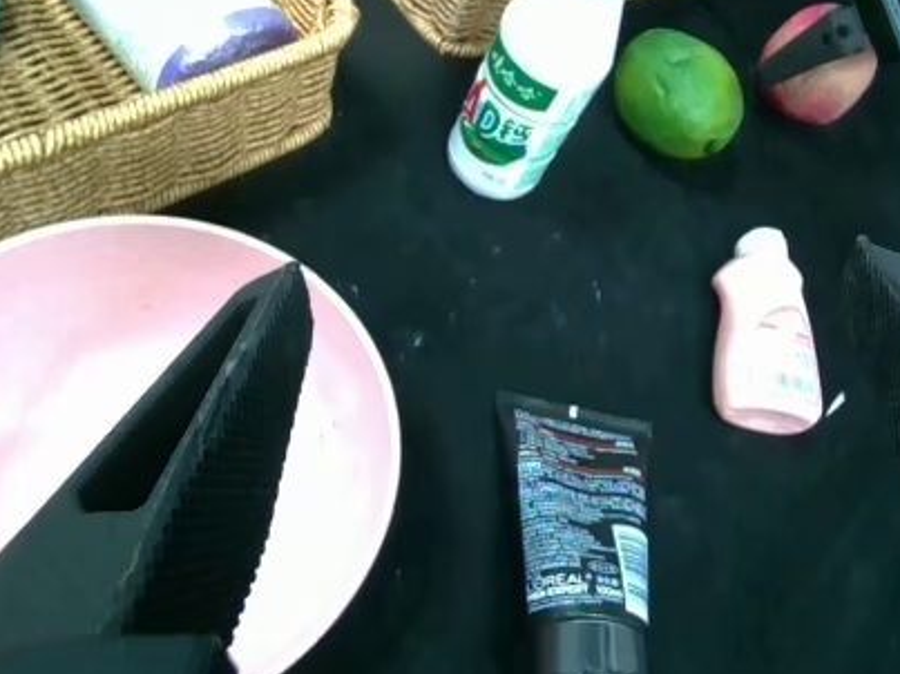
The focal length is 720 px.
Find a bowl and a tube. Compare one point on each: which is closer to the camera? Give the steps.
Bowl: at (18, 369), depth ≈ 23.3 cm
Tube: at (575, 538), depth ≈ 27.2 cm
Comparison: 23.3 < 27.2
Closer to the camera: bowl
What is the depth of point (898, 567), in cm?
35.2
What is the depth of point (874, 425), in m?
0.390
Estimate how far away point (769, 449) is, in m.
0.358
